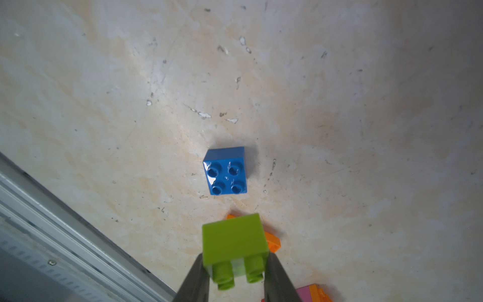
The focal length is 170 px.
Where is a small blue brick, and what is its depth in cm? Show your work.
Location: (224, 161)
Opposite edges: (205, 172), (245, 169)
Size in pixels = √((245 - 205)² + (172 - 169)²) = 40 px
Real size ≈ 3.1 cm
Distance = focal length · real size / size in pixels = 170 · 3.1 / 40 = 13.2 cm
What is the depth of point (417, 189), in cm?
15.0
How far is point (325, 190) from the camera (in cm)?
15.7
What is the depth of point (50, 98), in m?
0.133
